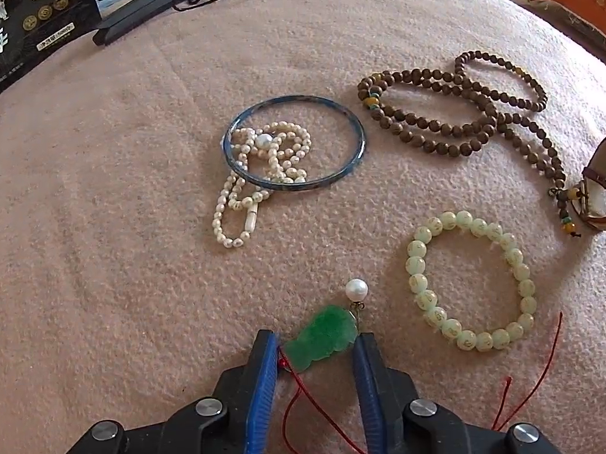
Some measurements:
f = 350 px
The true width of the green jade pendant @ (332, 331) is 1.4 cm.
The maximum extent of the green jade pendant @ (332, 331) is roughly 2.8 cm.
